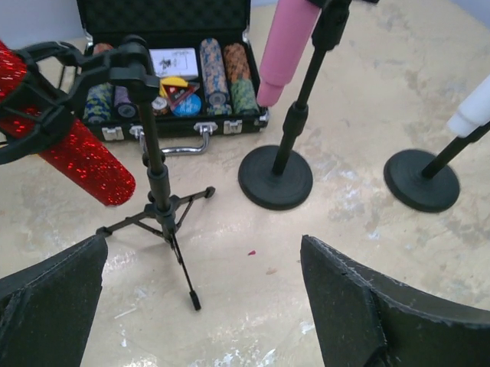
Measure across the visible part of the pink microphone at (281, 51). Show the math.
Actual size ≈ 3.0 cm
Edge pixels: (265, 46), (299, 58)
Apparent size = √((299 - 265)² + (58 - 46)²) = 36 px
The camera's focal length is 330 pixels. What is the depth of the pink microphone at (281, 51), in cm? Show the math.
Distance from the camera = focal length × actual size / apparent size = 330 × 3.0 / 36 = 27.5 cm
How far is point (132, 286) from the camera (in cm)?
40.0
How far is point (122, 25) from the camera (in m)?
0.589
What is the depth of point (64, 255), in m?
0.111
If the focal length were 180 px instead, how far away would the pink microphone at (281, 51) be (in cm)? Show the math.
Distance from the camera = focal length × actual size / apparent size = 180 × 3.0 / 36 = 15.0 cm
